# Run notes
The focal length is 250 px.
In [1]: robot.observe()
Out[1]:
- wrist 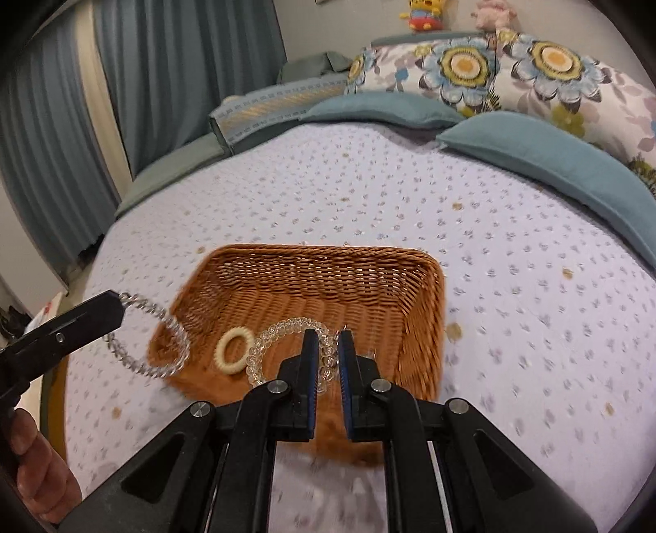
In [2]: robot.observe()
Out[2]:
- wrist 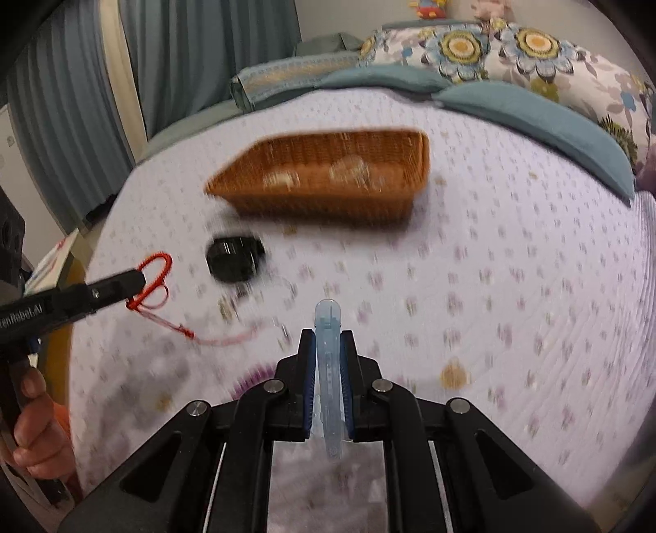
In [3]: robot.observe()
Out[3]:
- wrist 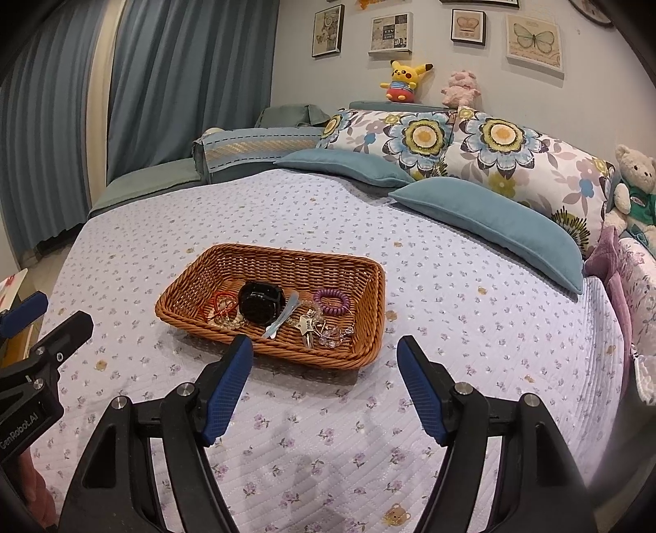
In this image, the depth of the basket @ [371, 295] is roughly 12.5 inches.
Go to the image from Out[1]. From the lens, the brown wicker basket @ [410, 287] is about 9.6 inches away.
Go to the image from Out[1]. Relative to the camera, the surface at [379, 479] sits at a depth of 6.0 inches.
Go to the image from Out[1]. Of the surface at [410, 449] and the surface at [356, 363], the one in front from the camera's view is the surface at [410, 449].
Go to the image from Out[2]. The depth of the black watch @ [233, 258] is 9.2 inches.
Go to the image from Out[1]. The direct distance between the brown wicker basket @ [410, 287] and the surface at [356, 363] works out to 6.6 inches.
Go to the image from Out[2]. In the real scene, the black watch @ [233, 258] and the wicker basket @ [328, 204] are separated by 4.5 inches, point to point.
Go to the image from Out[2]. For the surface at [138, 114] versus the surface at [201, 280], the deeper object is the surface at [138, 114].
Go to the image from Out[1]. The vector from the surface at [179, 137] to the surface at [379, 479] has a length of 94.3 inches.
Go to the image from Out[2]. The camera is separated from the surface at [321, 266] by 9.8 inches.
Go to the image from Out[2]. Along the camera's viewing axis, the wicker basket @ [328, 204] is 10.5 inches out.
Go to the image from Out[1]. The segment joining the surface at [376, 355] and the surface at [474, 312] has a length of 4.8 inches.
